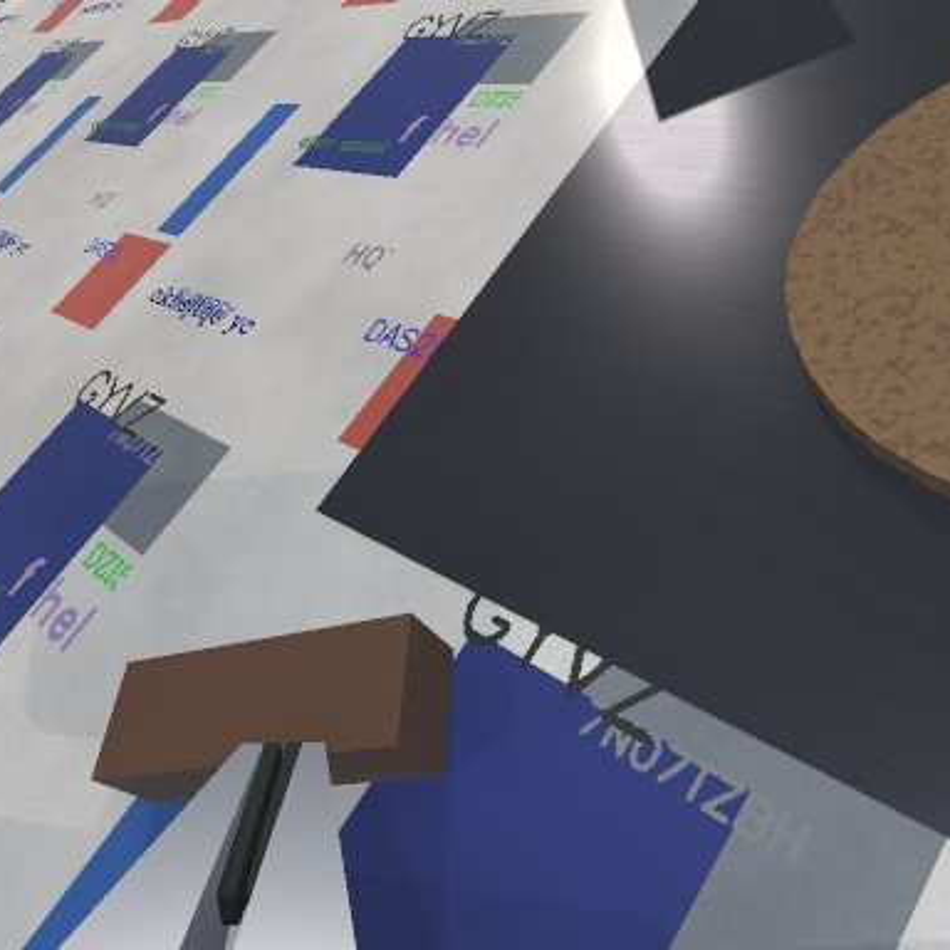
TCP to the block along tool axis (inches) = 0.4
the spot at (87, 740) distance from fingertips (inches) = 2.5
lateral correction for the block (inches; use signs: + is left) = +0.1
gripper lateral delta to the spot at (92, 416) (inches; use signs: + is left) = +2.9
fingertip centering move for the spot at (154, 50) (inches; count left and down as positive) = (+4.6, -3.8)
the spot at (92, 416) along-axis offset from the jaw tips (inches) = 4.8
